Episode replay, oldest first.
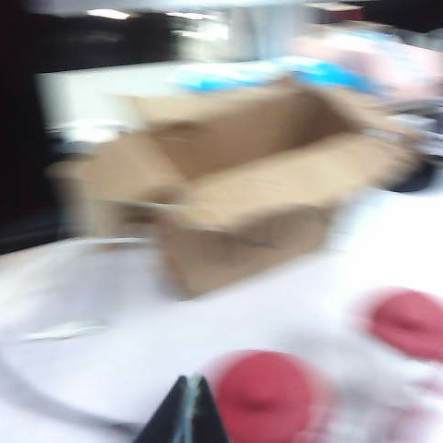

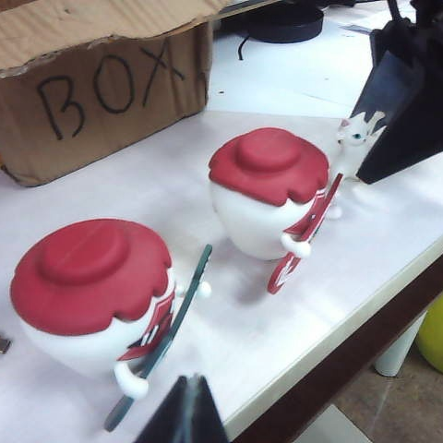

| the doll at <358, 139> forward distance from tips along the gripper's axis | 0.207 m |
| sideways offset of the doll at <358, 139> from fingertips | right by 0.090 m |
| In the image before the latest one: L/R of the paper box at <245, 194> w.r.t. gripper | right |
